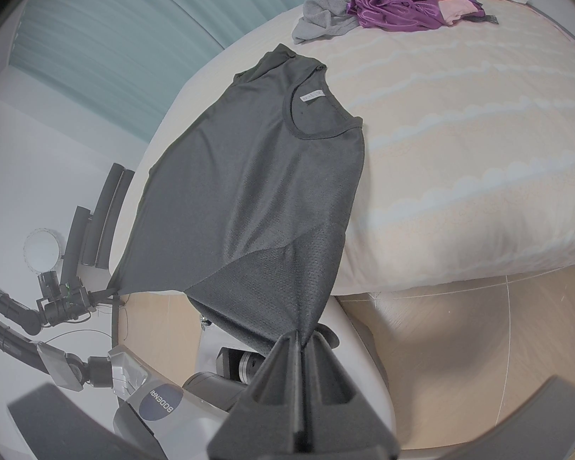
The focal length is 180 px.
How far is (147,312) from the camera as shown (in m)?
1.16

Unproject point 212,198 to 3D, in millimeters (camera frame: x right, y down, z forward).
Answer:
(-111, -47, 261)

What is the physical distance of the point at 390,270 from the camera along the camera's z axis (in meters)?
0.14

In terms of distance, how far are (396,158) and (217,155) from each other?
0.28 m

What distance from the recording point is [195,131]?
1.338 feet

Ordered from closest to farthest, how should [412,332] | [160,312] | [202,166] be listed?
[202,166], [412,332], [160,312]

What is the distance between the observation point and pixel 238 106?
1.076ft

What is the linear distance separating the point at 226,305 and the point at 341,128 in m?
0.21

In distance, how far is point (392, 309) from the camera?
442 mm

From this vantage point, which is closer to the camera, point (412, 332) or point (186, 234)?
point (186, 234)

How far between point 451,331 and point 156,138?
1.44 metres

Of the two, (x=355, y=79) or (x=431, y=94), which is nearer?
(x=431, y=94)

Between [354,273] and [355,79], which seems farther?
[355,79]

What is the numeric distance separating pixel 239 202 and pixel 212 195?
0.249 ft

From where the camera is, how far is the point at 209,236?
232 mm

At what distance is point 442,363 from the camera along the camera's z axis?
1.031 feet

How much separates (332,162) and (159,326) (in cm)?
145.0

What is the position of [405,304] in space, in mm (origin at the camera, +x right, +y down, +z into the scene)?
(328, 204, 428)

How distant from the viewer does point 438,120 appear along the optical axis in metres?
0.13

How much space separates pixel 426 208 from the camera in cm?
12.3

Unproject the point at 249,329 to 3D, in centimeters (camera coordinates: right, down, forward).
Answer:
(-2.7, 7.0, 11.7)

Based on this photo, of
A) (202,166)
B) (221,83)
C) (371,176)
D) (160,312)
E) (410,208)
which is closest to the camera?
(410,208)

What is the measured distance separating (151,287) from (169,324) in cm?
95.5
